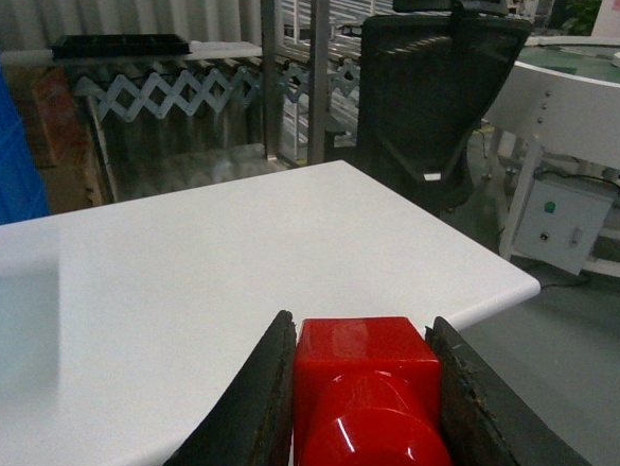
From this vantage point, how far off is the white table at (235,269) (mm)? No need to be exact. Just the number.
575
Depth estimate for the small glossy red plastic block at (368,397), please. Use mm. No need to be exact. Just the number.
75
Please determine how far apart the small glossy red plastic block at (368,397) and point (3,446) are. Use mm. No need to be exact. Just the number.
408
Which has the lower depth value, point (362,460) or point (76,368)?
point (362,460)
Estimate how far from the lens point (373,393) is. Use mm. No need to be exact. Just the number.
76
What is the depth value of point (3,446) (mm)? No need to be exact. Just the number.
352
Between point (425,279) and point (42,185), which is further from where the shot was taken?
point (42,185)
